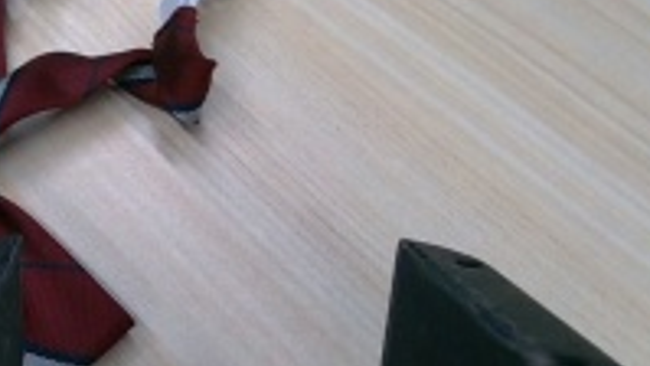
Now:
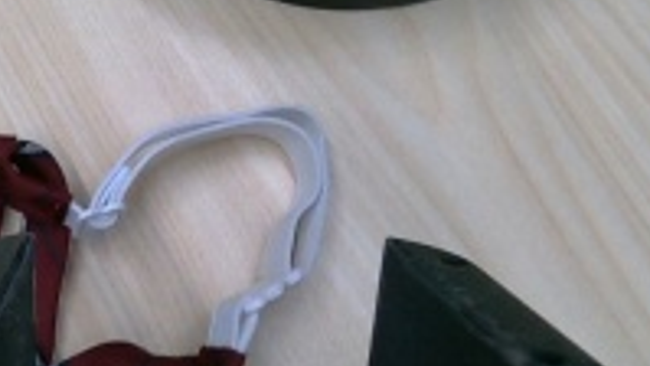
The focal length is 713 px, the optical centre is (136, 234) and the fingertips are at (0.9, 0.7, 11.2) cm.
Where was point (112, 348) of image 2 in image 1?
[62, 53]
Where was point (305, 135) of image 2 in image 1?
out of view
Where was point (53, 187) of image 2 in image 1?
out of view
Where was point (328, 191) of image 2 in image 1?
out of view
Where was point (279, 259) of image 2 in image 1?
out of view
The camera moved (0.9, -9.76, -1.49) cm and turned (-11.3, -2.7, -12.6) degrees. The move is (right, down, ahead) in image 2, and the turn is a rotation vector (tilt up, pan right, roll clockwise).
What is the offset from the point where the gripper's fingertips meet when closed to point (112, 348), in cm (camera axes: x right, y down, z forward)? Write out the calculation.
Match in image 1: (62, 53)
Lens distortion: small
With the camera's turn undone = (62, 53) rotated by (11.3, 2.7, 12.6) degrees = (152, -114)
Shift in y = -114 - 348 = -462 px
Pixels from centre = -114 - 234 = -348 px
Depth = (focal length * move down - pixels from centre * move ahead) / shift = (713 * (-9.76) - (-348) * (-1.49)) / (-462) = (-6958.88 - 518.52) / (-462) = -7477.4 / (-462) = 16.2 cm
Right of the camera = (x - centre x) * depth / focal length = (112 - 136) * 16.2 / 713 = -0.5 cm
Down from the camera = (y - centre y) * depth / focal length = (348 - 234) * 16.2 / 713 = 2.6 cm
Offset = (right, down, depth) - fingertips = (-0.5, 2.6, 16.2) - (0.9, 0.7, 11.2) = (-1.4, 1.9, 5.0) cm
Between the fingers? no
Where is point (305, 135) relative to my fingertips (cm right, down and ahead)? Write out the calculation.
Match in image 1: out of view, so can't triangulate
Depth by eye ~ 17.6 cm
Right of the camera = (x - centre x) * depth / focal length = (305 - 136) * 17.6 / 713 = 4.2 cm
Down from the camera = (y - centre y) * depth / focal length = (135 - 234) * 17.6 / 713 = -2.4 cm
Offset = (right, down, depth) - fingertips = (4.2, -2.4, 17.6) - (0.9, 0.7, 11.2) = (3.3, -3.1, 6.4) cm
Between the fingers? no
